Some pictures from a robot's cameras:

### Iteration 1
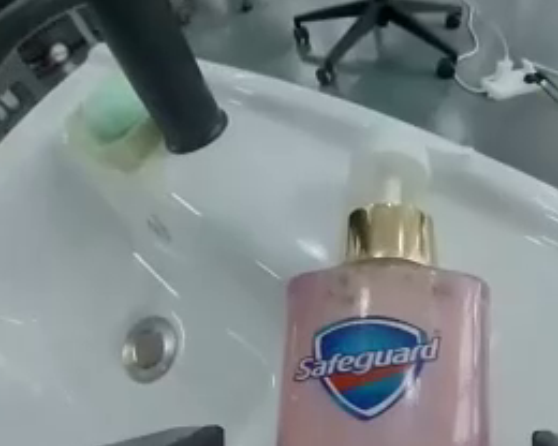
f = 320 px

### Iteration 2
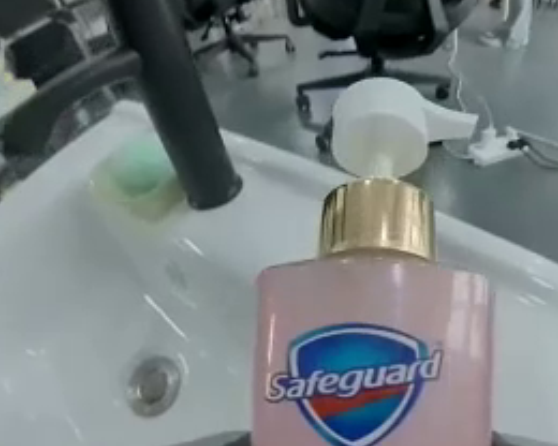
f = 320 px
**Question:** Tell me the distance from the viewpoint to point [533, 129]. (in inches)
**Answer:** approx. 43.1 in

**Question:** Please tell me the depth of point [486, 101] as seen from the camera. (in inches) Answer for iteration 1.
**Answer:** approx. 35.3 in

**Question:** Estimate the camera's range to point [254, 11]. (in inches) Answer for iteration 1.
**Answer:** approx. 66.9 in

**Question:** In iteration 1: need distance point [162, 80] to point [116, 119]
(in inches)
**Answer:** approx. 4.4 in

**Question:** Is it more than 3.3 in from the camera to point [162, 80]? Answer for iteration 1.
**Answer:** yes

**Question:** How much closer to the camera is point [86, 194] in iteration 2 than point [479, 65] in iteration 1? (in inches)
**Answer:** 25.0 in

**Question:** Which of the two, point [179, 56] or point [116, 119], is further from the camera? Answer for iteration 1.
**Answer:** point [116, 119]

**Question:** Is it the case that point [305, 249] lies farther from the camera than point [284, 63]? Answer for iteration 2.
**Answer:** no

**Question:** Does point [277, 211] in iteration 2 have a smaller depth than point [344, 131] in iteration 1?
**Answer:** no

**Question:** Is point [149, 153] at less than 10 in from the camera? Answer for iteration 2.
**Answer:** no

